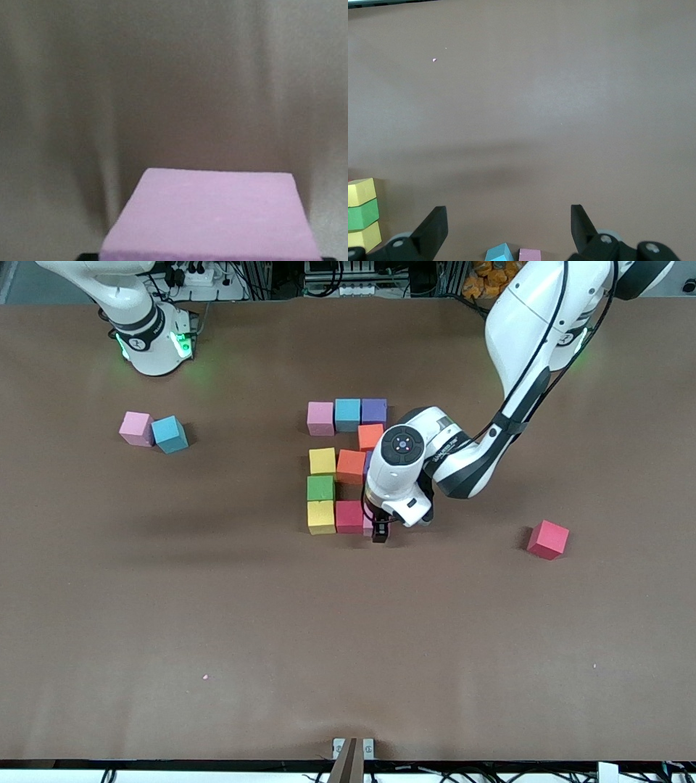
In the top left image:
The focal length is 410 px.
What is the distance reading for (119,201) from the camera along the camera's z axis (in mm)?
176

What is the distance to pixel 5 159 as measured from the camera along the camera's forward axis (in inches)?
7.05

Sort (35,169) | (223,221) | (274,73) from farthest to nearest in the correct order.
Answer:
(35,169), (274,73), (223,221)

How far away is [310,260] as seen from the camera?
0.369ft

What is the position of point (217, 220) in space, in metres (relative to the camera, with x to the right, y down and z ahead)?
(0.014, 0.029, 0.133)

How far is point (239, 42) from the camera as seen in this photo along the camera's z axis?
15.2 centimetres

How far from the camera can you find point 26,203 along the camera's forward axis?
183mm

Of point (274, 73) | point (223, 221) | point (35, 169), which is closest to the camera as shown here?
point (223, 221)

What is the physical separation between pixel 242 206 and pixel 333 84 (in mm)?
59

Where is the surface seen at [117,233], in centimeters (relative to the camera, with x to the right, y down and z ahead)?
(-1.7, 3.1, 12.8)

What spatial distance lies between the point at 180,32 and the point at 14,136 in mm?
80

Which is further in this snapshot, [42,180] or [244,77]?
[42,180]

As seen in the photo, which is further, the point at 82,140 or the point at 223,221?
the point at 82,140

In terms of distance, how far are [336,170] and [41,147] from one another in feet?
0.39

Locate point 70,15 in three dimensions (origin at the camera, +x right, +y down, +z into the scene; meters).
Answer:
(-0.038, -0.043, 0.160)

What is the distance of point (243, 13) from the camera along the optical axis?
5.88 inches

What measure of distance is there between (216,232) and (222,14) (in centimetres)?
7.9

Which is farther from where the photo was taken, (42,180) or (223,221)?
(42,180)

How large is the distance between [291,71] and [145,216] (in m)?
0.07

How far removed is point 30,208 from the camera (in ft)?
0.60

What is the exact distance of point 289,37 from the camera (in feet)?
0.49

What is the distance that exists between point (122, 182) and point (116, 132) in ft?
0.07

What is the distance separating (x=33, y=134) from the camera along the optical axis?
17.4 centimetres
